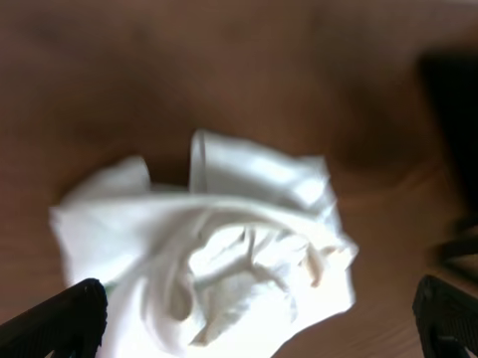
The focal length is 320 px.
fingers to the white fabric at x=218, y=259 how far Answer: Roughly 15.2 centimeters.
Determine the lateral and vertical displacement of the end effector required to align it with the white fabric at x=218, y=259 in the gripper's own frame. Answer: 2.6 centimeters left; 8.9 centimeters down.
